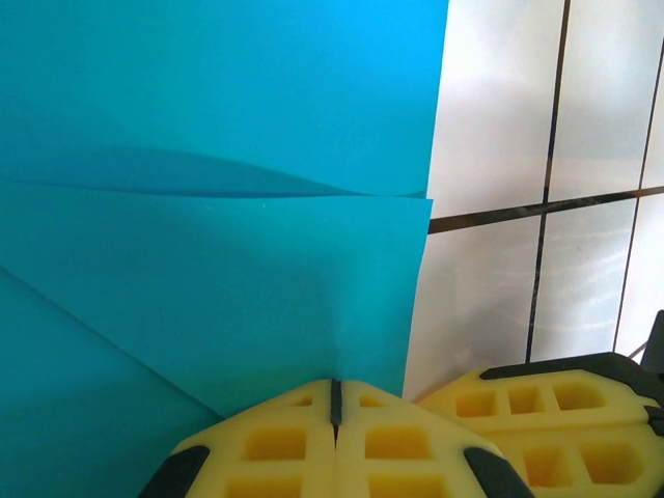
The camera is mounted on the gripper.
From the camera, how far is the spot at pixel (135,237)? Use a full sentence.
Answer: By my estimate, the spot at pixel (135,237) is 62 millimetres from the camera.
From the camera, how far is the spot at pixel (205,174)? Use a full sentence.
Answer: By my estimate, the spot at pixel (205,174) is 69 millimetres from the camera.
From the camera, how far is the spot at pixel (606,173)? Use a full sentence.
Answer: By my estimate, the spot at pixel (606,173) is 174 millimetres from the camera.
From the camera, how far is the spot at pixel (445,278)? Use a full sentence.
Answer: By my estimate, the spot at pixel (445,278) is 116 millimetres from the camera.
